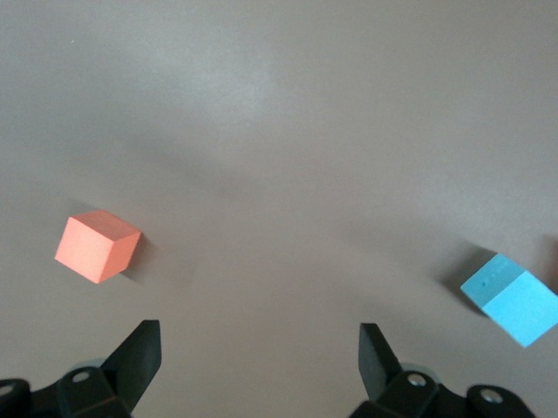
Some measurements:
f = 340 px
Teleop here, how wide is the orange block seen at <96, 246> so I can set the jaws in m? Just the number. 0.088
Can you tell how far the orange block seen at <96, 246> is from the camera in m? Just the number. 0.394
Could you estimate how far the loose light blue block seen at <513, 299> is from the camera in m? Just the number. 0.337
